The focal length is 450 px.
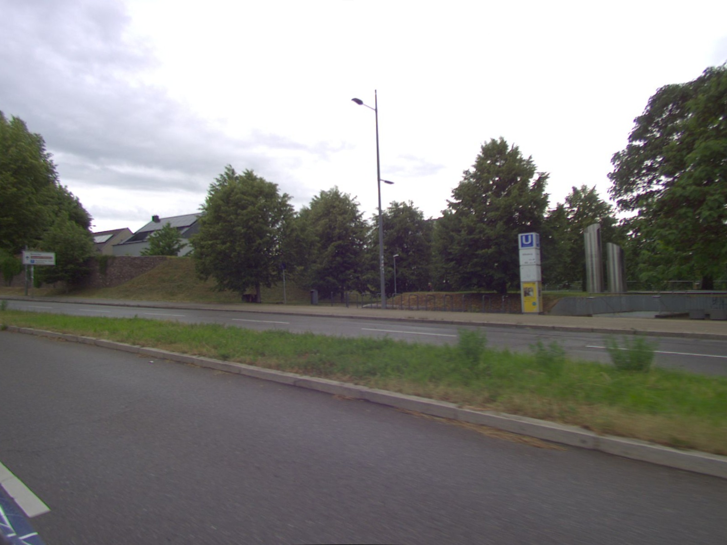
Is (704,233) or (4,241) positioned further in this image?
(704,233)

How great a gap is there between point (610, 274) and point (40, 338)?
36.1 m

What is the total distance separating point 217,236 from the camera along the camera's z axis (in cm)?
2686

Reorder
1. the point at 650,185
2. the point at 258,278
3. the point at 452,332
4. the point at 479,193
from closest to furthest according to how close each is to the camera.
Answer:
the point at 452,332 → the point at 479,193 → the point at 258,278 → the point at 650,185

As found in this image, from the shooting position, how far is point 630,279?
31.5m

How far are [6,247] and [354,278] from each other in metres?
20.9

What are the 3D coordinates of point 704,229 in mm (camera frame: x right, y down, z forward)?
(13438, -1645, 18263)

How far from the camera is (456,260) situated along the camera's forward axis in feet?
83.0

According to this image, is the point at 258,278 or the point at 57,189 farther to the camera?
the point at 258,278

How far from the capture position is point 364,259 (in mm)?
33246

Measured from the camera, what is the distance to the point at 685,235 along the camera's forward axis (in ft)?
54.5

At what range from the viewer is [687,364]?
584 cm

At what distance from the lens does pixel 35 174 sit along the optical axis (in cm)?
1720

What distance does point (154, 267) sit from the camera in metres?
39.0

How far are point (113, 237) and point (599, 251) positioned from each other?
68.1m

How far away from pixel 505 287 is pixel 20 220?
2287 centimetres

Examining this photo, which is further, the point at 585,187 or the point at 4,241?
the point at 585,187

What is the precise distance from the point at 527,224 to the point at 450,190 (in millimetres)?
4861

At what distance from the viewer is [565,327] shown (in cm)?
1321

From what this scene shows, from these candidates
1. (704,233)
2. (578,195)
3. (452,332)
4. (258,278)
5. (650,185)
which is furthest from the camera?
(578,195)

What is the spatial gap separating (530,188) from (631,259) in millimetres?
12566

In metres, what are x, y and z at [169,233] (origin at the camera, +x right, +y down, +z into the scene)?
(-19.62, -3.80, 45.21)

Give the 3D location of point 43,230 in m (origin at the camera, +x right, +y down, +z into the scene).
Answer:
(-13.05, -1.65, 18.14)
